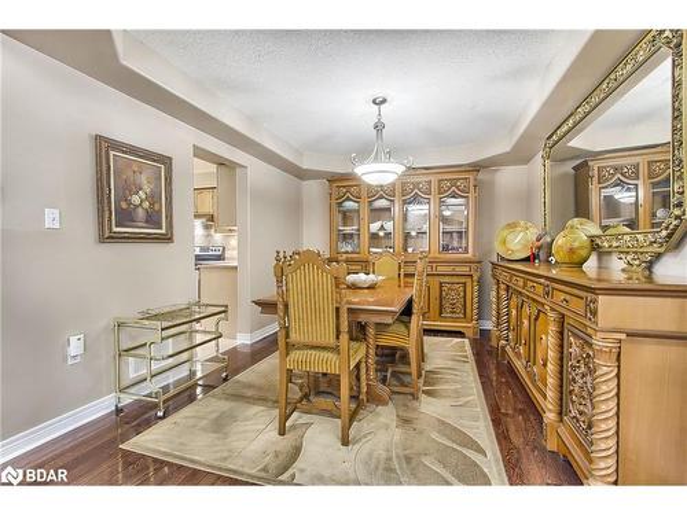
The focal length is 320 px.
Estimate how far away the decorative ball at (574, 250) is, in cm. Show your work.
Endpoints: (551, 248), (592, 248)
Real span ≈ 27.9 cm
Span in pixels = 592 − 551 = 41 px
Distance from the camera = focal length × real span / span in pixels = 320 × 27.9 / 41 = 217.8 cm
